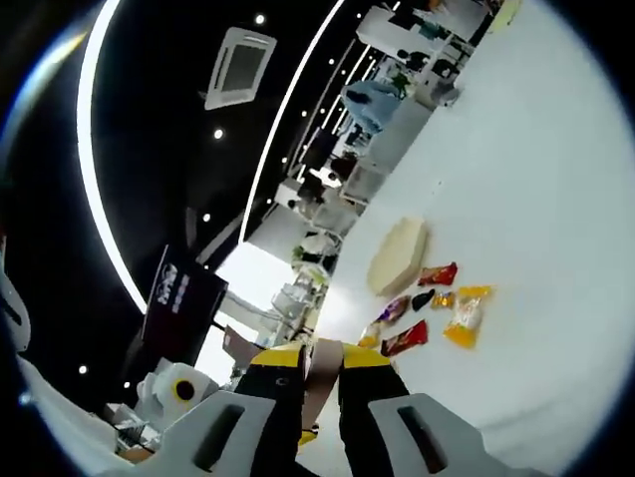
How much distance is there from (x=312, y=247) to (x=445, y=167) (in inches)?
126.55

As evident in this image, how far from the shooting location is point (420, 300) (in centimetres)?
30.4

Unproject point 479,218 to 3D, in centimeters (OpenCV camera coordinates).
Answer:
(25.4, -3.5, 25.8)

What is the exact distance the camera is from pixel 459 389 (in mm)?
142

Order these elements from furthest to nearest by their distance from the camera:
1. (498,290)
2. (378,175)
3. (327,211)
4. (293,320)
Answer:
1. (293,320)
2. (327,211)
3. (378,175)
4. (498,290)

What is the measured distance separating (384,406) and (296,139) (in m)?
6.183

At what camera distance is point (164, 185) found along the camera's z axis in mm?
2207

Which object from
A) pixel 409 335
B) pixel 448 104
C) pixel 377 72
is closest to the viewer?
pixel 409 335

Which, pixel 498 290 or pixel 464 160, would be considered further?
pixel 464 160

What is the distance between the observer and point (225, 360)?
352.5 centimetres

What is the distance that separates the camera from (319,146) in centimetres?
281.6

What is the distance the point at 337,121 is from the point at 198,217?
5264mm

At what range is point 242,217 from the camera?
505.8 cm

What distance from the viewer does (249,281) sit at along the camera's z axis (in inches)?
204.21

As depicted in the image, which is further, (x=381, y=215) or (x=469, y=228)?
(x=381, y=215)

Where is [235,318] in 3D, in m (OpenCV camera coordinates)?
(-1.946, 1.883, 4.474)

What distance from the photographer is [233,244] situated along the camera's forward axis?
547.4cm

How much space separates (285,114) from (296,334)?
4.384 meters

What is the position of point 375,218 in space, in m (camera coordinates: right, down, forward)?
(0.253, -0.090, 0.898)

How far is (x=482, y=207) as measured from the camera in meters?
0.259

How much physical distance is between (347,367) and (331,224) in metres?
2.445

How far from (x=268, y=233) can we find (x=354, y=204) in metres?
4.211

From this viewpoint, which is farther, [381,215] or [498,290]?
[381,215]
